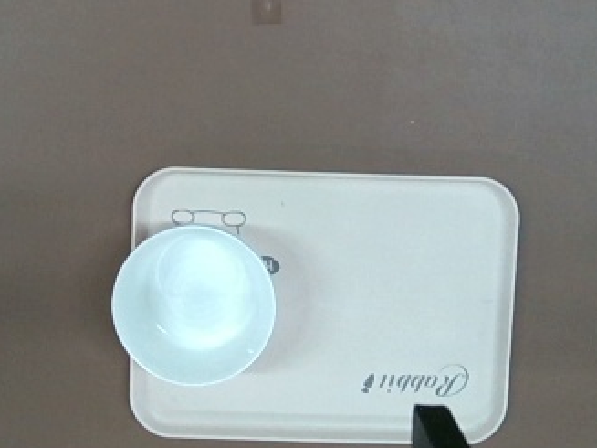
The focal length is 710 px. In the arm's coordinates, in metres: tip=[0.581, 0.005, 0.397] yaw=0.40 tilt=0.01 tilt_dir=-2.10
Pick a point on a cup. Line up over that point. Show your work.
Cup: pixel (194, 302)
Going straight down, the gripper lands at: (242, 185)
Offset right in the picture ≈ -0.039 m
Offset up in the picture ≈ -0.089 m
Picture right, in the arm's axes = (cos(yaw), sin(yaw)) = (cos(0.40), sin(0.40)) = (0.921, 0.389)
Picture up, in the arm's axes = (-sin(yaw), cos(yaw)) = (-0.389, 0.921)
Move = offset right × picture right + offset up × picture up = -0.039 × (0.921, 0.389) + (-0.089) × (-0.389, 0.921) = (-0.001, -0.097) m
Goal = tip + move = (0.581, 0.005) + (-0.001, -0.097) = (0.580, -0.092) m
Distance to move = √((-0.001)² + (-0.097)²) = 0.097 m
Already lined up (within 0.02 m)? 0.097 ≥ 0.02, so no
